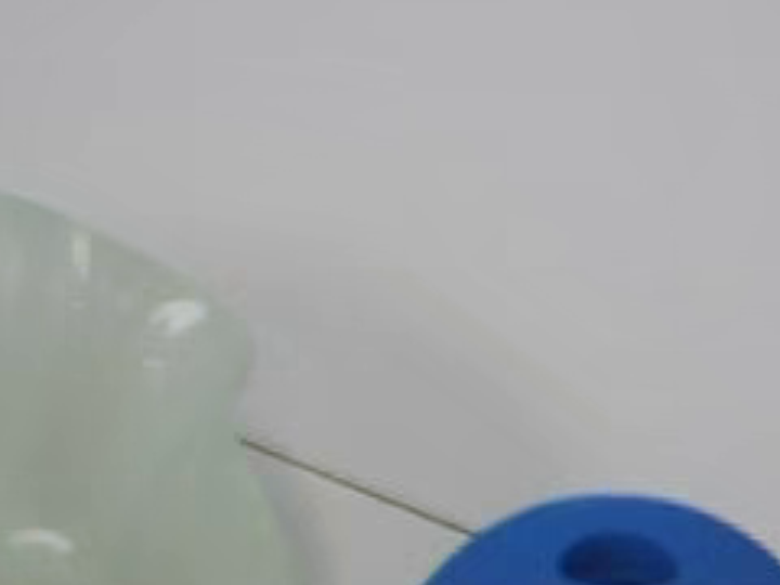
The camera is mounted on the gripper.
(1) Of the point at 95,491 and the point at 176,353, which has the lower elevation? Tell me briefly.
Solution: The one that's lower is the point at 95,491.
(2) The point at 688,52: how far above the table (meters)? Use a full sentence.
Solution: Measured up from the table, the point at 688,52 is at 0.000 m.
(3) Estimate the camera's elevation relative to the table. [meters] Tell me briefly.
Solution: The lens's height over the table is 0.255 m.
